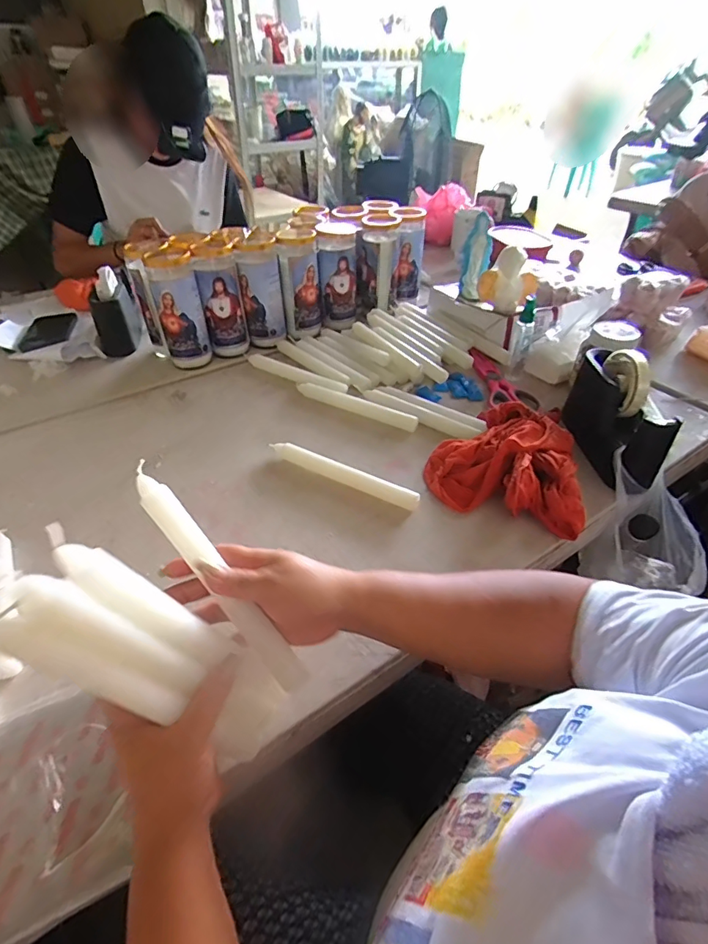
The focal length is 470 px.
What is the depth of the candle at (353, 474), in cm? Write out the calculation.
Endpoints: (271, 446), (418, 505)
Real size ≈ 19.9 cm
Apparent size = √((418 − 271)² + (505 − 446)²) = 158 px
Distance = focal length × real size ÷ apparent size = 470 × 19.9 ÷ 158 = 59.2 cm
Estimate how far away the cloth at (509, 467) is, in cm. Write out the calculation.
Endpoints: (423, 471), (576, 471)
Real size ≈ 19.3 cm
Apparent size = 576 − 423 = 153 px
Distance = focal length × real size ÷ apparent size = 470 × 19.3 ÷ 153 = 59.3 cm
